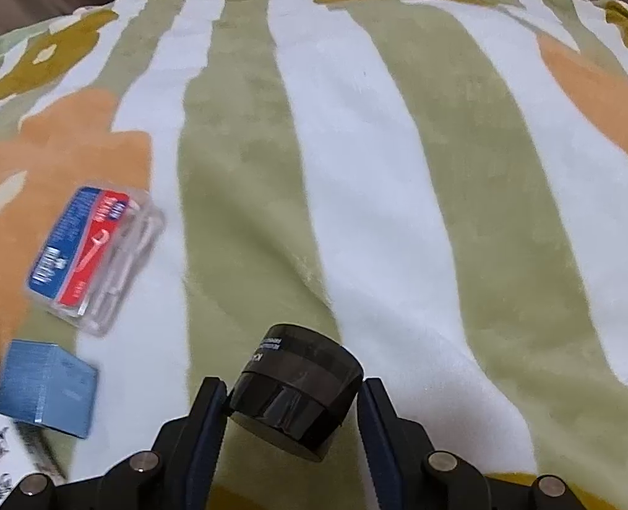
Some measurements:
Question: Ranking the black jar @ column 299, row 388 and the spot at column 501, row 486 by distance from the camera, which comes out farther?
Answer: The black jar @ column 299, row 388

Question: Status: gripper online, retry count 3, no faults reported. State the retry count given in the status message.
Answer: The retry count is 3.

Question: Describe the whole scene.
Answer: A black gripper has its fingers on either side of a dark, round container above a fabric with green and white stripes and orange and mustard flower shapes. To the left are a clear plastic case with a blue and red label and a small blue box. Part of another item with a black-and-white pattern shows at the lower left edge.

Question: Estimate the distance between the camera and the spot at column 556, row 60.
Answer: 8.0 inches

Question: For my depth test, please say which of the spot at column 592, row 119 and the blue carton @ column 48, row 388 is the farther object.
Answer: The spot at column 592, row 119

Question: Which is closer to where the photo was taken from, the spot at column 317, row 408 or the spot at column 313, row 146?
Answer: The spot at column 317, row 408

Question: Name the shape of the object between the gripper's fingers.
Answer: A short cylinder

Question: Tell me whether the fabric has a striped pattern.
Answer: Yes, it does.

